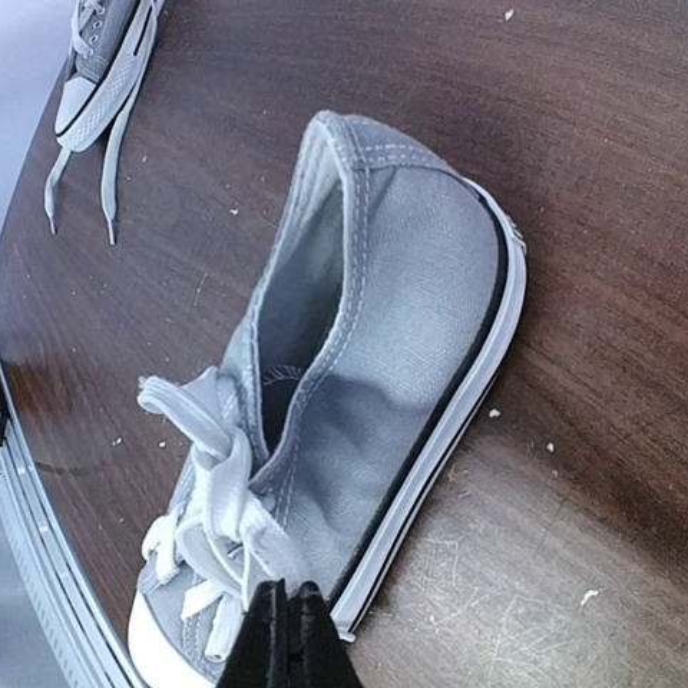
> Is the shoe at (112,32) left or right of the gripper, and by how much? (in metres) Leave out the unit. Count right as positive.
-0.139
> How far in the gripper's pointing direction does the shoe at (112,32) lie beyond the fingertips? (in metres) Leave out the unit.
0.334
> quick one: wrist camera frame, up or down for the fingers to point at the shoe at (112,32)
up
